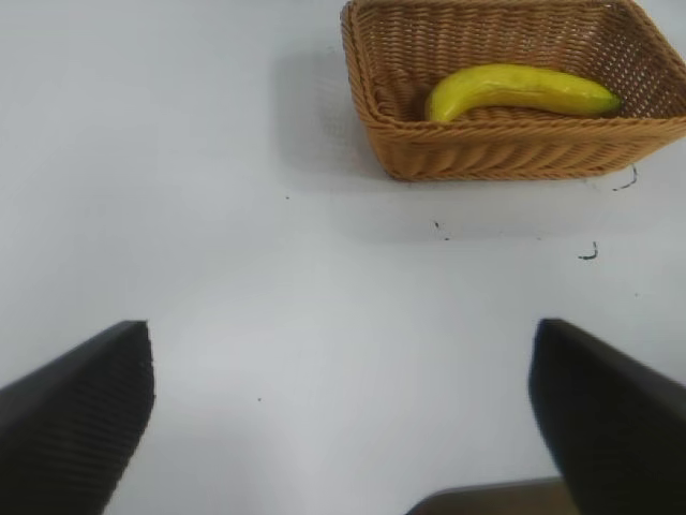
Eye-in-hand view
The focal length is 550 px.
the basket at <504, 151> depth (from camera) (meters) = 0.360
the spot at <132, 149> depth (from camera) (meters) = 0.399
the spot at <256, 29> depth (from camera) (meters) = 0.494
